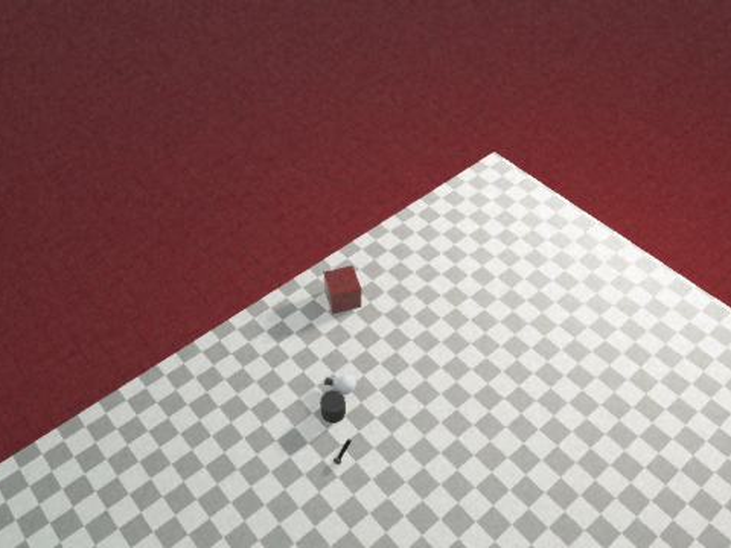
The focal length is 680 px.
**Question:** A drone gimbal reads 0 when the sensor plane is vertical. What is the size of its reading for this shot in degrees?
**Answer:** 50

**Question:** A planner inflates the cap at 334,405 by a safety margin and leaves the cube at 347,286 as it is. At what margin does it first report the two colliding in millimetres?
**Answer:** 141

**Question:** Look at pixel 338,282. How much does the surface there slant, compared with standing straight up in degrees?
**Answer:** 90

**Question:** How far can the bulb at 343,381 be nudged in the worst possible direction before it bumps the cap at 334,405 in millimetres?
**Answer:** 8

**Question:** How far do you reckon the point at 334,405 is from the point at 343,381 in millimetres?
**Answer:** 38

